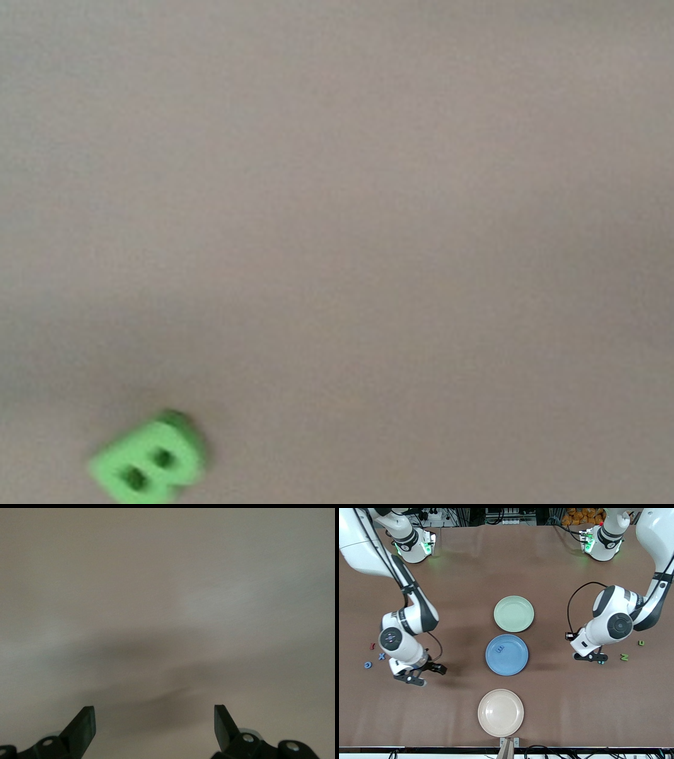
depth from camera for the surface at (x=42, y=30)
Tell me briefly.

26.0 centimetres or so.

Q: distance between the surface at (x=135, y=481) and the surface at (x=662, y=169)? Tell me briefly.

approx 18.8 centimetres

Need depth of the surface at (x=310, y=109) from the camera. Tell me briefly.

The surface at (x=310, y=109) sits about 26.4 centimetres away.

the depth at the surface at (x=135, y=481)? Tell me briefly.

It's roughly 30.3 centimetres from the lens.

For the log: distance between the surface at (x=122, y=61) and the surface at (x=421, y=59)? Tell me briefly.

Approximately 8.1 centimetres.

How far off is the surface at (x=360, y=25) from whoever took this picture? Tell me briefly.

Depth: 25.5 centimetres.

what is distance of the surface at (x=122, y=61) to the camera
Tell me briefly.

I'd say 26.2 centimetres.

